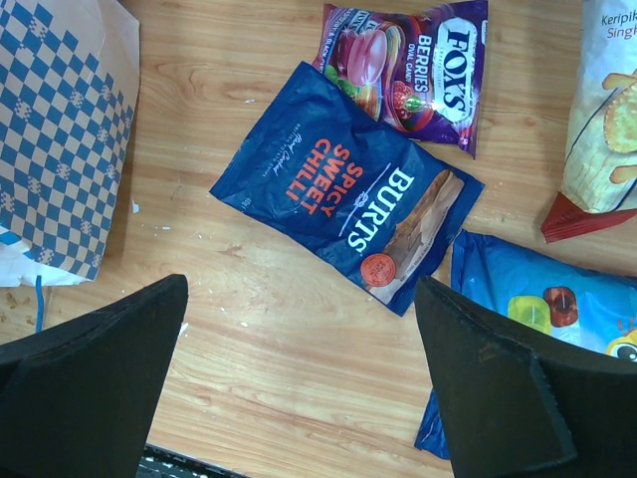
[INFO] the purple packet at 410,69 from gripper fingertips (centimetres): 25.0
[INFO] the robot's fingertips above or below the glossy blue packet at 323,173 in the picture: below
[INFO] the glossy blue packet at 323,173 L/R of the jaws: right
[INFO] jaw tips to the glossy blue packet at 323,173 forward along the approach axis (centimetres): 16.1
